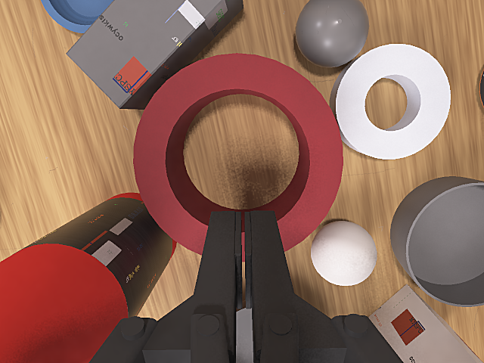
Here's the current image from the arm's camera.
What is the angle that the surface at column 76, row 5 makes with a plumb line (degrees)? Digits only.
89
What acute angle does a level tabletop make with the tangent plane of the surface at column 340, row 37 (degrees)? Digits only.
23
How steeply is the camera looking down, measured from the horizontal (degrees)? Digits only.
79
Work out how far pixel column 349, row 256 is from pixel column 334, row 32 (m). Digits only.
0.12
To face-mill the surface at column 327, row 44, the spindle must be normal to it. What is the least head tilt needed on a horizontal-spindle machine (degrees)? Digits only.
54
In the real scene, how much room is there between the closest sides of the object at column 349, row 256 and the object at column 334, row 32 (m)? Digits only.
0.09
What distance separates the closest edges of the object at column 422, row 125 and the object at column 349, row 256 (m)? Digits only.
0.04
